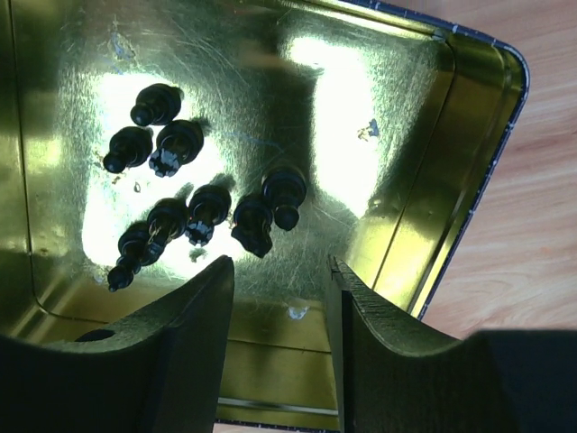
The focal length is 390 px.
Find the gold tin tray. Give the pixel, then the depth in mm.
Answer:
[421, 180], 171 mm

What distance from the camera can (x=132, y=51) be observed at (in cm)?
14.7

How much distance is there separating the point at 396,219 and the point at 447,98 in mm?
58

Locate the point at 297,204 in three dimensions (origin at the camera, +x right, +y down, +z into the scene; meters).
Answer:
(0.004, -0.005, 0.169)

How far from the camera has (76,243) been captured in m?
0.185

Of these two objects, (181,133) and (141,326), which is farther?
(181,133)

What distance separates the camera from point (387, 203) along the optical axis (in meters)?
0.180

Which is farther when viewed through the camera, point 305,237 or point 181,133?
point 305,237

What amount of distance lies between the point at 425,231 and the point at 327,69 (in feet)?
0.249

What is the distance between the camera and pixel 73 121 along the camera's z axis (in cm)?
15.9

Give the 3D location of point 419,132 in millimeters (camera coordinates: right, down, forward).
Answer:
(56, -36, 165)

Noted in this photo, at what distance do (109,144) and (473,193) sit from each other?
13.9 cm

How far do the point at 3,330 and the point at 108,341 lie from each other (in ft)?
0.463

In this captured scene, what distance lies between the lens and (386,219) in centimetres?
18.3

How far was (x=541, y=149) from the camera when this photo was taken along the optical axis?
6.87 inches

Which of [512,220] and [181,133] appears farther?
[512,220]

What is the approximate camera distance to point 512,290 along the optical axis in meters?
0.212

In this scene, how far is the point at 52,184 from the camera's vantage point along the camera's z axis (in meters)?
0.171
